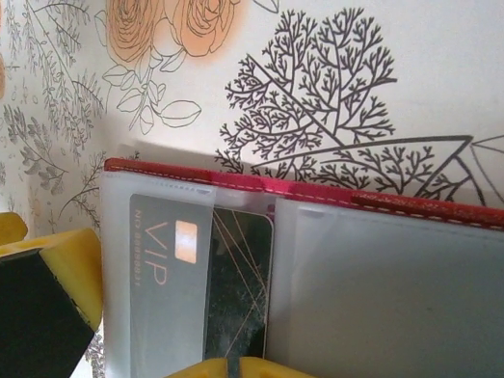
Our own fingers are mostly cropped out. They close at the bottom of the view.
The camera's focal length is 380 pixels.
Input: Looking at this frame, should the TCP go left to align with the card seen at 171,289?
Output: yep
